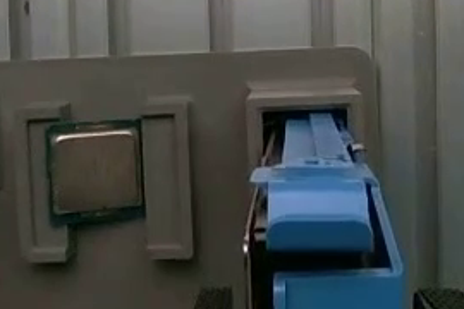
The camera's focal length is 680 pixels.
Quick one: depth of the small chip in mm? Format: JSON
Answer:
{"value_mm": 253}
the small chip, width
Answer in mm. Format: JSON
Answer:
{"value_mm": 35}
